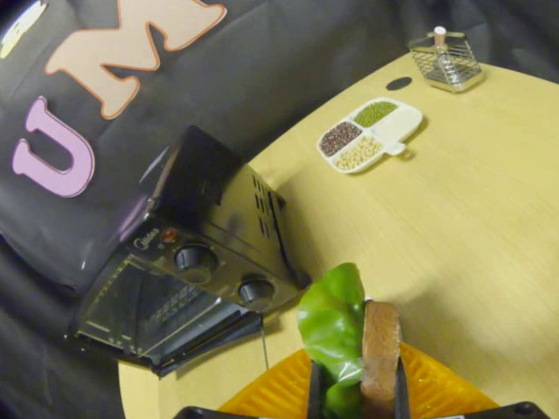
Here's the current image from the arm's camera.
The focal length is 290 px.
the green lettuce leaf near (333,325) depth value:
116 mm
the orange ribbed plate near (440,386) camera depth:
74 mm
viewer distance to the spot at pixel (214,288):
274 mm
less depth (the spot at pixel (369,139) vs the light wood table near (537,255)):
The light wood table near (537,255)
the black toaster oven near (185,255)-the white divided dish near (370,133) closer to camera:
The black toaster oven
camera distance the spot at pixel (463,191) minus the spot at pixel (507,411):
216 mm
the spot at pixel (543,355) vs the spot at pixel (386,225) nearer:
The spot at pixel (543,355)
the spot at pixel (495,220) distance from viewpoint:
217 mm
